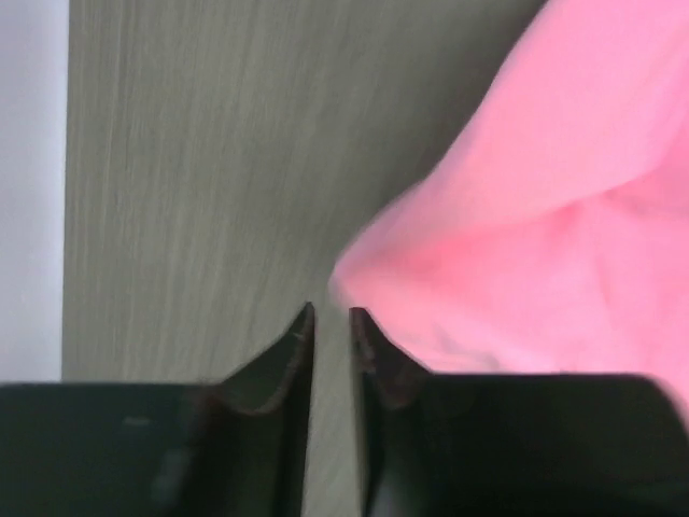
Distance of the pink t-shirt at (538, 237) from the lens? Measure in cm.
=> 20.1
At what distance from the camera does the point at (490, 305) appear? Measure in cm.
=> 21.9
Tell me the distance from the viewpoint to the point at (220, 190). Measure in cm.
=> 27.8
Of the point at (79, 41) and the point at (531, 196), which one is farther from the camera?
=> point at (79, 41)
Could you figure out which of the point at (296, 279) and the point at (638, 453) is farther away?
=> point at (296, 279)
Please determine how far apart the point at (220, 190) and the pink t-shirt at (538, 237) are. Measure in cm.
=> 19.5
How long would a straight line from the point at (660, 237) to the point at (531, 196) be? Measure in cm.
=> 5.7
How much is the distance from the point at (79, 41) to the point at (490, 305)? Measure in cm.
=> 31.0
